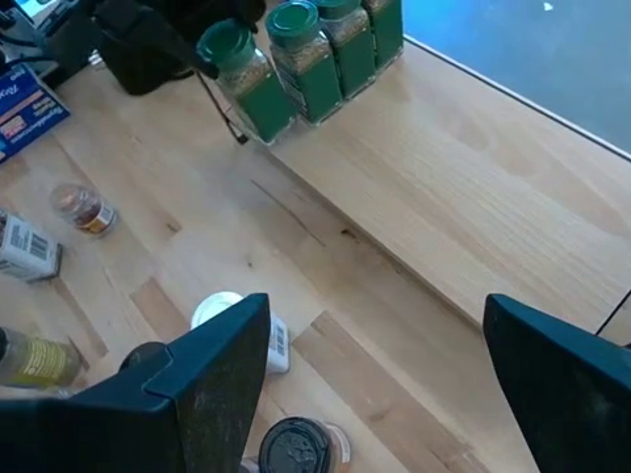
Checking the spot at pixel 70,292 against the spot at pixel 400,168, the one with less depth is the spot at pixel 400,168.
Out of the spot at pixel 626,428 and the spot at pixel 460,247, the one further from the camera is the spot at pixel 460,247.
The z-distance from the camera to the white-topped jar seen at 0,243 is 0.414 meters.
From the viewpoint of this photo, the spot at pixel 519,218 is 0.349 meters away.
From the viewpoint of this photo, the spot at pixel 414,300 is 0.382 meters away.
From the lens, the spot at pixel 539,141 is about 0.375 meters away.
